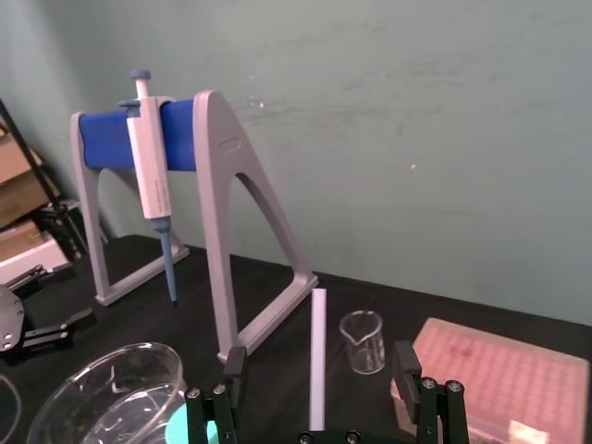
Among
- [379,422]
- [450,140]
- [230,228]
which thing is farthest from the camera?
[230,228]

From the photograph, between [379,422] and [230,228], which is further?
[230,228]

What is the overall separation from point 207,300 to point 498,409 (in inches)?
15.20

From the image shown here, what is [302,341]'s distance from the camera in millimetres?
414

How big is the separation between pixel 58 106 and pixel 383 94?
124.0 cm

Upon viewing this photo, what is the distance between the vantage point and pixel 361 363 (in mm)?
350

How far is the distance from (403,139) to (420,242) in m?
0.210

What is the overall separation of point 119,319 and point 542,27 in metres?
0.694

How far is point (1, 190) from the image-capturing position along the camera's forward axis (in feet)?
4.805

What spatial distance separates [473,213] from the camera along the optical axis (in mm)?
632

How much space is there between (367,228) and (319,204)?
0.122 m

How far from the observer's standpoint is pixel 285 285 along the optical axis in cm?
52.0

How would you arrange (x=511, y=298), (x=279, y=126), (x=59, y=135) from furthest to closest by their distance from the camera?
(x=59, y=135), (x=279, y=126), (x=511, y=298)

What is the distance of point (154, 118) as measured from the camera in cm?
36.2

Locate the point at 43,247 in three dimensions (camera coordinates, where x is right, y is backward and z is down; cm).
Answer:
(-107.5, -151.7, 8.2)

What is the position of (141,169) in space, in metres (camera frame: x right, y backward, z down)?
(-0.160, -0.368, -0.059)

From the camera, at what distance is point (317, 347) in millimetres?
203

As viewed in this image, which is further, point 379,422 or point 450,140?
point 450,140

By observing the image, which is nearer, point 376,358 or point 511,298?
point 376,358

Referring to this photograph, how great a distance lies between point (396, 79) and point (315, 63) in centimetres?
15.6

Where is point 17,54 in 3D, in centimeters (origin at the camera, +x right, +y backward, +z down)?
(-100.8, -129.0, -62.1)

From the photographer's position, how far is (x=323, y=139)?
73.3 centimetres

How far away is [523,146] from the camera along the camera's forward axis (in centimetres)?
53.8
